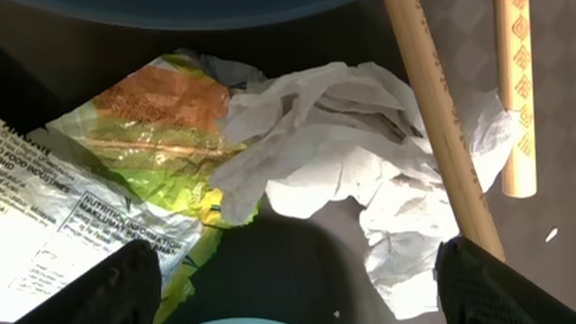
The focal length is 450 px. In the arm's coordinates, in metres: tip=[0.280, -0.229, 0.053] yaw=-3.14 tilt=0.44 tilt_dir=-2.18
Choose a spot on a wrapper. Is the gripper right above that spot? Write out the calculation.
Wrapper: pixel (56, 185)
Going straight down, the gripper lands at: (262, 213)
Error right in the image ≈ -0.054 m
Error up in the image ≈ 0.009 m
Image right, in the arm's axes = (cos(yaw), sin(yaw)) = (cos(-3.14), sin(-3.14)) = (-1.000, -0.002)
Image up, in the arm's axes = (-sin(yaw), cos(yaw)) = (0.002, -1.000)
Move = error right · image right + error up · image up = -0.054 · (-1.000, -0.002) + 0.009 · (0.002, -1.000) = (0.054, -0.009) m
Target = tip + move = (0.280, -0.229) + (0.054, -0.009) = (0.334, -0.238) m
Distance to move = √(0.054² + (-0.009)²) = 0.055 m
Lined up (within 0.02 m)? 0.055 ≥ 0.02, so no
